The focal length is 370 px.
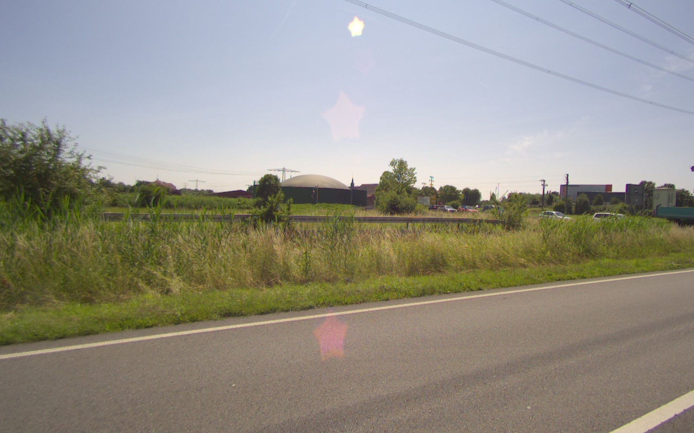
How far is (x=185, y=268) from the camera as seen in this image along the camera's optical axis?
24.2ft

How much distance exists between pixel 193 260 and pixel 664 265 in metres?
14.1

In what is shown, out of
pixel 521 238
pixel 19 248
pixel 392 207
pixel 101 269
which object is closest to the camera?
pixel 19 248

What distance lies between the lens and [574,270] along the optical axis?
984 centimetres

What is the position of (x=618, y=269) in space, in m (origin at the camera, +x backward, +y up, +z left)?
(-10.80, -1.51, -7.97)

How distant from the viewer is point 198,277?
742cm

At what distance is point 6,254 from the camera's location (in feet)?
20.8

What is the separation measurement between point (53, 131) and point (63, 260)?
882 centimetres

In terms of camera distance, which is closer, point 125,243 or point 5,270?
point 5,270

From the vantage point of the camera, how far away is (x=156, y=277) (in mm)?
7167

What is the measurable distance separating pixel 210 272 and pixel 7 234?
130 inches

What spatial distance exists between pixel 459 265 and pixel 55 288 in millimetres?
9056

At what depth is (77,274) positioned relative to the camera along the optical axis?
641cm

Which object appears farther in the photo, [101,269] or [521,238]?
[521,238]

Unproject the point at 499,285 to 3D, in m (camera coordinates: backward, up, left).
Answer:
(-8.00, -1.43, -3.30)

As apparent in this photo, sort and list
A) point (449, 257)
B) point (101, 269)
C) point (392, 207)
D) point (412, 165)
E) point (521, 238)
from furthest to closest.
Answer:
point (412, 165), point (392, 207), point (521, 238), point (449, 257), point (101, 269)

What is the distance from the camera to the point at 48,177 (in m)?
12.9

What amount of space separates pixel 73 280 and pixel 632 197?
123 ft

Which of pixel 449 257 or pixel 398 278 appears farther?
pixel 449 257

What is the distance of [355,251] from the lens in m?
9.43

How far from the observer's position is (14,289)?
19.3 feet

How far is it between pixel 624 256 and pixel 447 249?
761 cm

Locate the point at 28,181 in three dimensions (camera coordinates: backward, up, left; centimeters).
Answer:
(-1247, 113, 1051)
